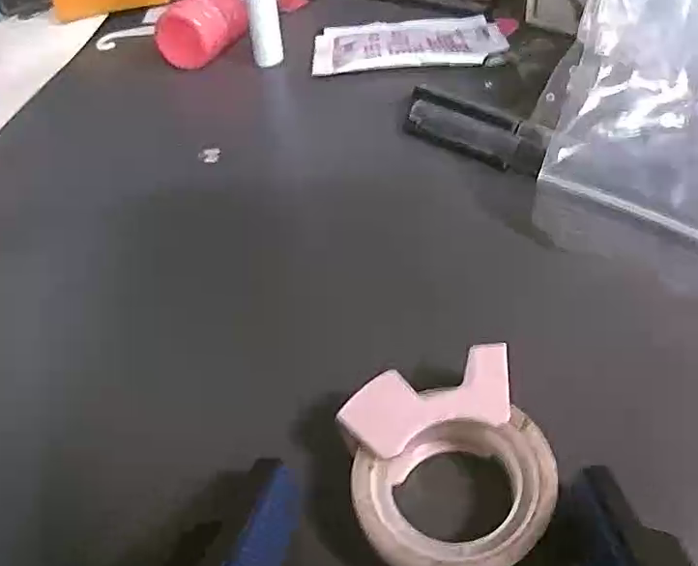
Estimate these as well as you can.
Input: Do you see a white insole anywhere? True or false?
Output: false
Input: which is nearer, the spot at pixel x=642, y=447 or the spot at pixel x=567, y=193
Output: spot at pixel x=642, y=447
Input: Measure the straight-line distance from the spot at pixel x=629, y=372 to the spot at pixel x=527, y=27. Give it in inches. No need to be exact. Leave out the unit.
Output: 8
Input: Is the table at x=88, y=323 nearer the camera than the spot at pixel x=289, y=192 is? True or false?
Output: true
